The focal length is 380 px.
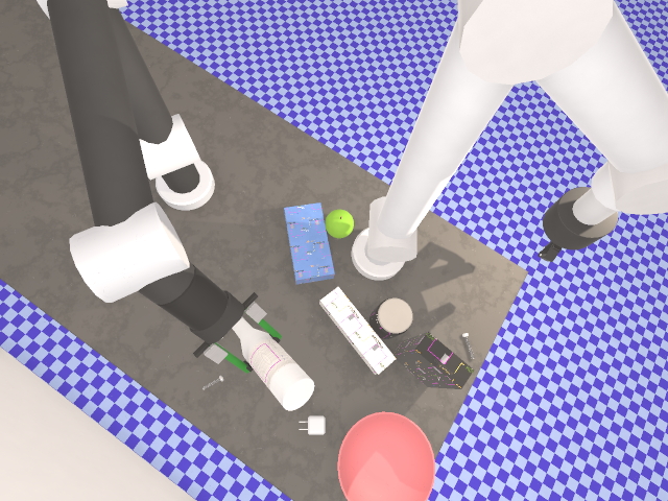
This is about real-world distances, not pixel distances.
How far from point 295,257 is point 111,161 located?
40.7cm

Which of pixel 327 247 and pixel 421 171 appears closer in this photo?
pixel 421 171

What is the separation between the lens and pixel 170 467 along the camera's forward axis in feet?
4.044

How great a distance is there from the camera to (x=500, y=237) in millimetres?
1596

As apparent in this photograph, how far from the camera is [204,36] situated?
5.914 feet

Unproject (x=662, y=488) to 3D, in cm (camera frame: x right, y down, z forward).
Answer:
(115.0, 83.5, 133.6)

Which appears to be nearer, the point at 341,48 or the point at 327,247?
the point at 327,247

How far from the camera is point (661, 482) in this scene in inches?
52.85

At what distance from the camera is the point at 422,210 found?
54.8 cm

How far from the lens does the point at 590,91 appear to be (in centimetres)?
30.8

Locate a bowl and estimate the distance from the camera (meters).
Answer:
[386,460], 0.719 meters

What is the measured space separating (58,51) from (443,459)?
1.461 metres

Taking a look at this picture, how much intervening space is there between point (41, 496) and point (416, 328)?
0.849 meters

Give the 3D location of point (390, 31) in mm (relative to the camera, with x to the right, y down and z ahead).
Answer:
(285, -1095, 1910)

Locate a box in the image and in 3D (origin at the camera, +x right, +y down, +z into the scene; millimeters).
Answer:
(357, 331), at (47, 161, 758)

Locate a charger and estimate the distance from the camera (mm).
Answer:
[315, 425], 711 mm

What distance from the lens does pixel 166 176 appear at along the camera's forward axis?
758mm

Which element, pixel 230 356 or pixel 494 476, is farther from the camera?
pixel 494 476

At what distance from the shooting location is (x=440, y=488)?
1278 mm

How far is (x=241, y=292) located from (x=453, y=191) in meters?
1.157
